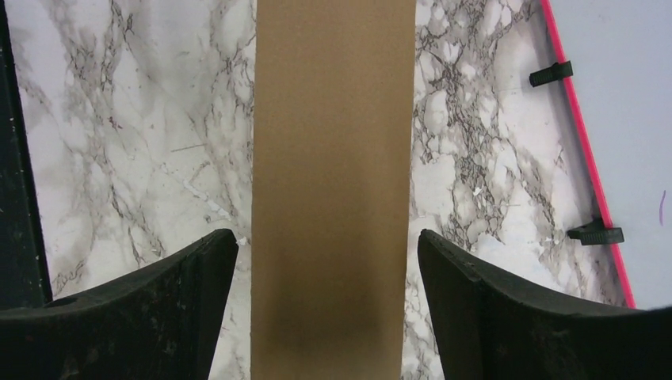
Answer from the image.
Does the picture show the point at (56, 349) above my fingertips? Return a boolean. False.
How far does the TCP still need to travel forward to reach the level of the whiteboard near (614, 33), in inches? 7.3 inches forward.
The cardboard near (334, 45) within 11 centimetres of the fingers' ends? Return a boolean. true
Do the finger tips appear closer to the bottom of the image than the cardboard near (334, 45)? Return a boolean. True.
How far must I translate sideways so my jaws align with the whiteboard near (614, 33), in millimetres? I'd say 223 millimetres right.
